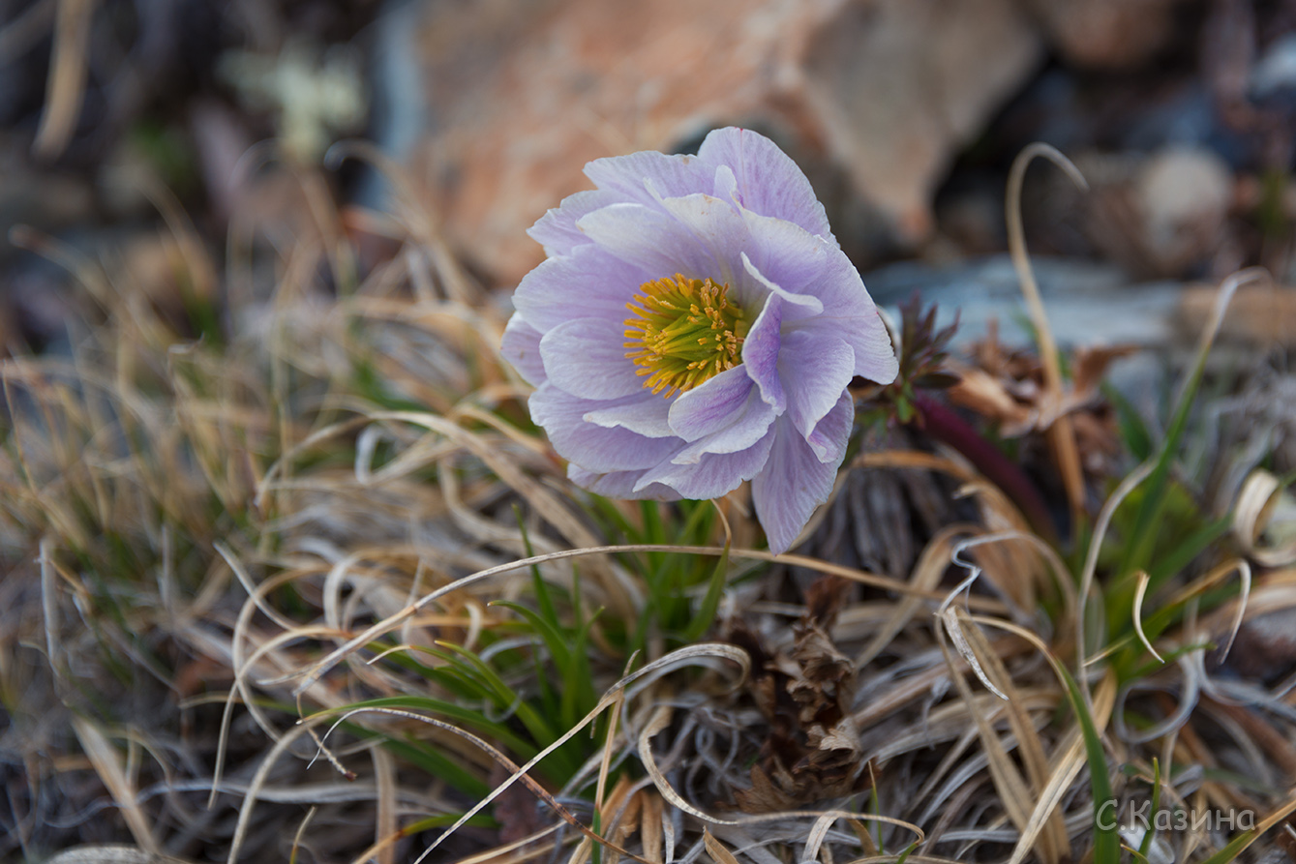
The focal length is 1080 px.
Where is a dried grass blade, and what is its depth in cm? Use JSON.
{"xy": [1042, 329], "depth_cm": 14.9}
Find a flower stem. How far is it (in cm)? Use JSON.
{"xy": [986, 462], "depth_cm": 13.7}
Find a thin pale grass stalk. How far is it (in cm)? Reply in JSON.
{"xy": [578, 553], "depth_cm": 12.0}
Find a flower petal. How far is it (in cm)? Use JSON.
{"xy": [828, 287], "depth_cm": 10.9}
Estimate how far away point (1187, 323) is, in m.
0.180
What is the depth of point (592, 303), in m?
0.120
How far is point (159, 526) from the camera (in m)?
0.175
